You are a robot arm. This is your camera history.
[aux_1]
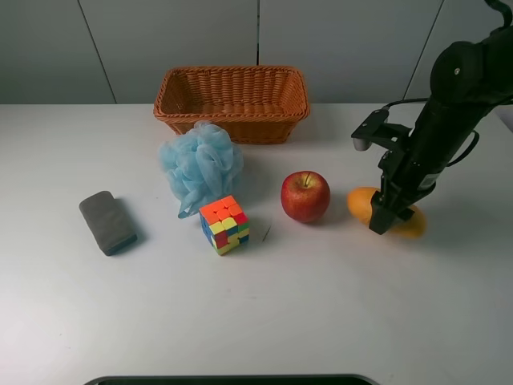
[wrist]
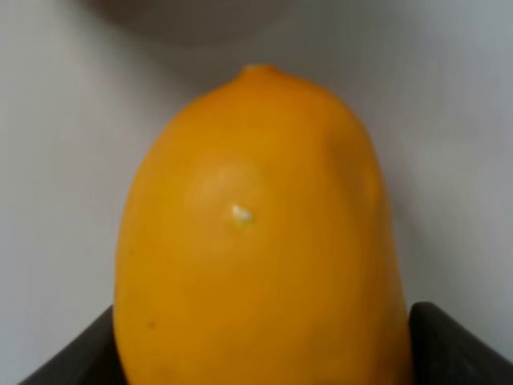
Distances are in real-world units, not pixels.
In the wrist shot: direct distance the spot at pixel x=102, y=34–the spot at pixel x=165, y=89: 2.3 centimeters
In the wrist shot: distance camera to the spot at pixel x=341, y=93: 14.4 centimeters
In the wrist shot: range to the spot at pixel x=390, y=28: 13.7 centimeters
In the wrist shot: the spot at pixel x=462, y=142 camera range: 14.7 centimeters
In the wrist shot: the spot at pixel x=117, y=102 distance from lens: 14.7 centimeters
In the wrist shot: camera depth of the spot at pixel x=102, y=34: 14.1 centimeters
